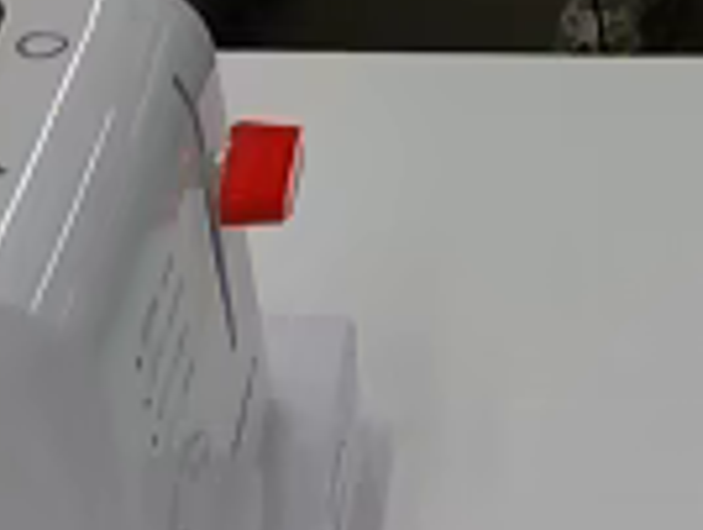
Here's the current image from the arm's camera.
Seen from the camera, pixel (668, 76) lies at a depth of 78 centimeters.
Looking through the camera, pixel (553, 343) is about 66 centimeters away.
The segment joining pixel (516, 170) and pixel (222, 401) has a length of 29 centimeters.
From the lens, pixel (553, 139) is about 75 centimeters away.
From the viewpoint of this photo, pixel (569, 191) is 72 centimeters away.
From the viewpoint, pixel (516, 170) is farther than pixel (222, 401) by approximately 25 centimeters.
